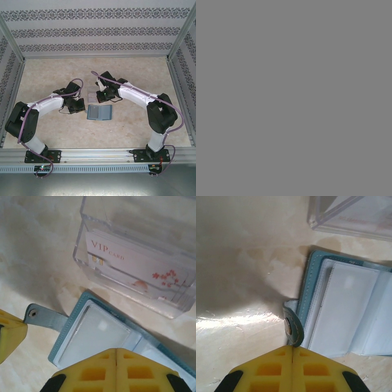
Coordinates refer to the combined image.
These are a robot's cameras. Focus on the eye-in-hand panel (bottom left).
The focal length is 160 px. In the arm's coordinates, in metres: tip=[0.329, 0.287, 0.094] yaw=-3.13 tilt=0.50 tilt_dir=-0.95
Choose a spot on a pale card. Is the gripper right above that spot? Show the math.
Pale card: pixel (140, 271)
Where the gripper would land: (139, 325)
Error right in the image ≈ 0.007 m
Error up in the image ≈ 0.053 m
Image right, in the arm's axes = (cos(yaw), sin(yaw)) = (cos(-3.13), sin(-3.13)) = (-1.000, -0.012)
Image up, in the arm's axes = (-sin(yaw), cos(yaw)) = (0.012, -1.000)
Move = error right × image right + error up × image up = 0.007 × (-1.000, -0.012) + 0.053 × (0.012, -1.000) = (-0.006, -0.053) m
Goal = tip + move = (0.329, 0.287) + (-0.006, -0.053) = (0.323, 0.234) m
Distance to move = √((-0.006)² + (-0.053)²) = 0.053 m
Lined up (within 0.02 m)? 0.053 ≥ 0.02, so no
